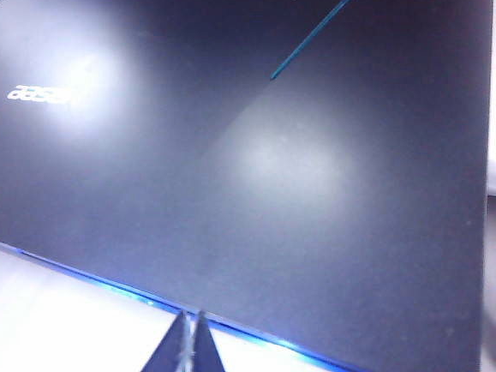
**Question:** How far is the lid @ 248,150 beyond where the jaws currently end, along the gripper axis? Tell me briefly.
**Answer:** About 55 millimetres along the axis.

**Question:** What direction, left or right, puts the gripper in line with the lid @ 248,150? Tell me briefly.
**Answer:** My answer: right.

